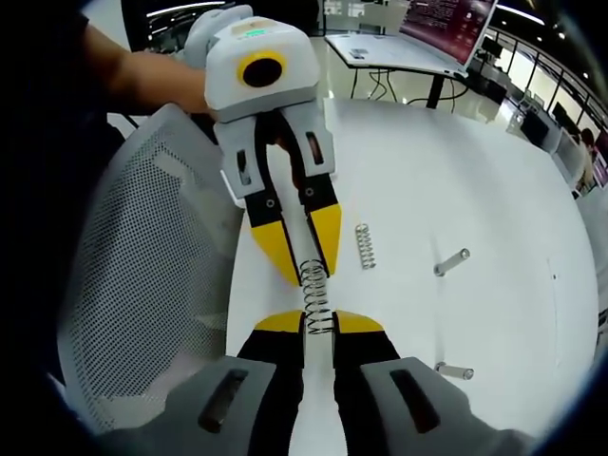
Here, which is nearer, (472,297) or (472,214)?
(472,297)

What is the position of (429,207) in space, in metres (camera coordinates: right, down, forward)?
(0.167, -0.022, 0.252)

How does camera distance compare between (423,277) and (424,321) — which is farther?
(423,277)

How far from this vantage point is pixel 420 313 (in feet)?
0.60

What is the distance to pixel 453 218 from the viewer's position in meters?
0.24

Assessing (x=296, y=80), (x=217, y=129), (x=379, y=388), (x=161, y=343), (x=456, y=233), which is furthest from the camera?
(x=456, y=233)

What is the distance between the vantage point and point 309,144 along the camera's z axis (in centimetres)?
13.4

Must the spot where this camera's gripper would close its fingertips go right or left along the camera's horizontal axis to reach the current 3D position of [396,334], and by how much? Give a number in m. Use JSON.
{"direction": "right", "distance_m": 0.084}

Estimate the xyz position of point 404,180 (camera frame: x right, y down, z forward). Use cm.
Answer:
(13.9, -6.3, 27.8)

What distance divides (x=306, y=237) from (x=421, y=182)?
19.6cm

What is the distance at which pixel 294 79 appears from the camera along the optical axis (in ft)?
0.34

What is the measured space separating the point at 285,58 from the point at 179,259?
233 mm

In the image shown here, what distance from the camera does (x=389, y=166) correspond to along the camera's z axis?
11.59 inches

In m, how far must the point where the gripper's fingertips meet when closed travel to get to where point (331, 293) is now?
0.08

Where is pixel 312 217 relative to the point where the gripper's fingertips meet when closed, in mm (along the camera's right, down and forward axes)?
(-4, -66, 8)

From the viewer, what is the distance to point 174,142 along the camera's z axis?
0.19 metres

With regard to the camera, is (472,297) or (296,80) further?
(472,297)

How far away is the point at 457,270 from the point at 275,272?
227mm

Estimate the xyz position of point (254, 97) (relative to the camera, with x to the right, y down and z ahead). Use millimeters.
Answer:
(-37, -80, 106)

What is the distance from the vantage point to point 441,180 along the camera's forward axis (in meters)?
0.28

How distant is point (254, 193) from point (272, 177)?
172mm

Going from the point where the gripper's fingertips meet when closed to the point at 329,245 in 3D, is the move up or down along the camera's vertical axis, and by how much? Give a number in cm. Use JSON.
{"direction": "up", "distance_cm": 4.6}

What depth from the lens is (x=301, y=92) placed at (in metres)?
0.12

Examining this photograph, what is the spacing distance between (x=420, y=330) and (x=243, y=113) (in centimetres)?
26.0

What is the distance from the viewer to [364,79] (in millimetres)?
611

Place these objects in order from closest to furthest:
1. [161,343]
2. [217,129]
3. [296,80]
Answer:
[296,80] → [217,129] → [161,343]

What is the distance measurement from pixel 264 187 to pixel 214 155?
6.75 inches
